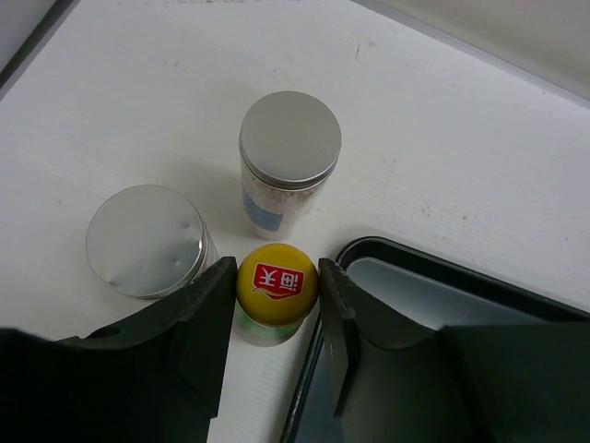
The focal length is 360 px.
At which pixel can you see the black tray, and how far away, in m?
(414, 265), 0.337 m

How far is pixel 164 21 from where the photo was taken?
385 mm

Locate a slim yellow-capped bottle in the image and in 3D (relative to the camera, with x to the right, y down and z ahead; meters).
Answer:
(277, 281), at (-0.004, 0.021, 0.136)

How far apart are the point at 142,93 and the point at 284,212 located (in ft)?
0.724

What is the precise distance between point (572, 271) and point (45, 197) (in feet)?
1.710

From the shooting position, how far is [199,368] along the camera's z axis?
8.7 centimetres

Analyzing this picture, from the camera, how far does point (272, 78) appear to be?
0.382 metres

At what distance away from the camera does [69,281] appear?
12.17 inches

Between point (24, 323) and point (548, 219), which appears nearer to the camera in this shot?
point (24, 323)

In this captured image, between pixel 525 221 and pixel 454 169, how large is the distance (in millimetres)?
92

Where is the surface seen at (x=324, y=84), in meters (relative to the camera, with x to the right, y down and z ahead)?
(0.038, -0.153, 0.387)

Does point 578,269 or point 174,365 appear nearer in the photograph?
point 174,365

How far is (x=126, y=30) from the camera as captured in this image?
0.377 metres

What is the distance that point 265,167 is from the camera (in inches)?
7.72

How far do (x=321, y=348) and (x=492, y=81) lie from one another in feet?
1.185

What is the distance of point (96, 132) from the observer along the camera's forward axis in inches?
13.59

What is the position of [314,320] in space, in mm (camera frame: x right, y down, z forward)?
(24, 85, 324)

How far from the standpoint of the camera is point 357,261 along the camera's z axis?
34.1 centimetres

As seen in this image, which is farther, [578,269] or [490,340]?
[578,269]
